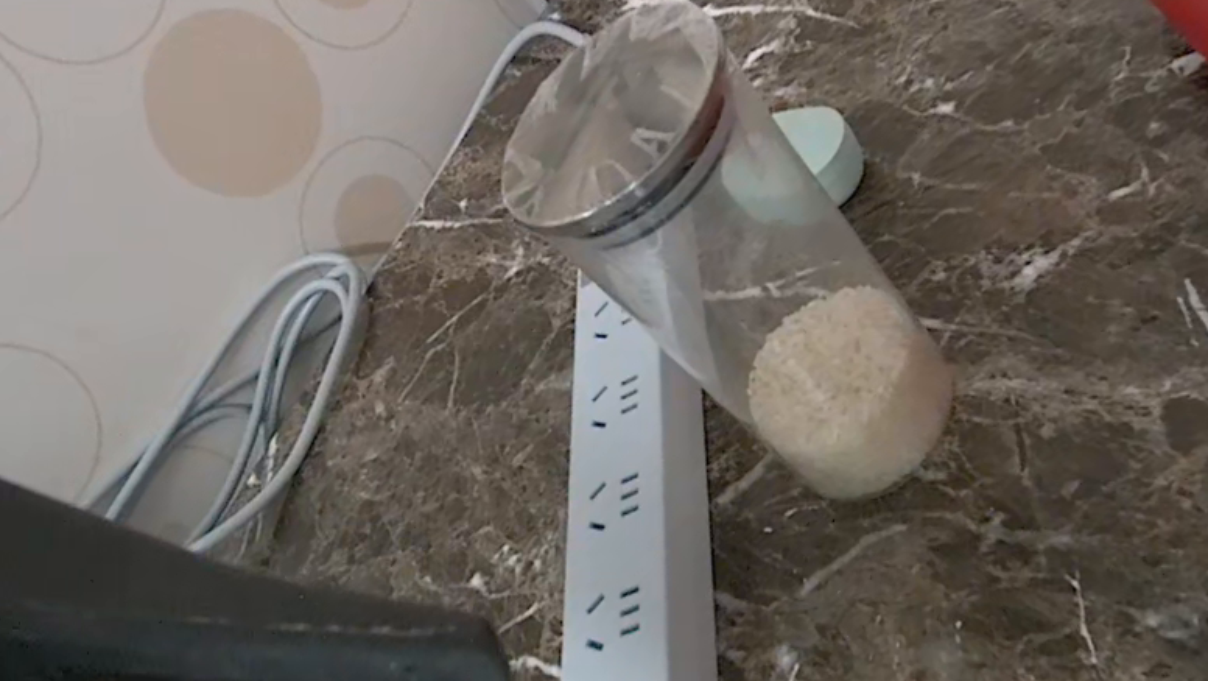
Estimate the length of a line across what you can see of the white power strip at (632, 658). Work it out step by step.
Physical span ~ 5.1 cm
Edge pixels: (562, 656), (714, 662)
Span in the image = sqrt((714 - 562)**2 + (662 - 656)**2) = 152 px
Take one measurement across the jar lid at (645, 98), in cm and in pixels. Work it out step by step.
Physical span ~ 6.6 cm
Edge pixels: (521, 223), (716, 28)
Span in the image = sqrt((716 - 521)**2 + (223 - 28)**2) = 276 px
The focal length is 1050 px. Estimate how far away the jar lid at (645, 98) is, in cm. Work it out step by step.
Distance = focal length * physical span / span in the image = 1050 * 6.6 / 276 = 25.1 cm
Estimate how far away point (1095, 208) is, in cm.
36.1
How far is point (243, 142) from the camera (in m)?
0.646
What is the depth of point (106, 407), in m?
0.610
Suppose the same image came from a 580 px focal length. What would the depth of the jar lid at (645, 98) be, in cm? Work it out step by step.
Distance = focal length * physical span / span in the image = 580 * 6.6 / 276 = 13.9 cm
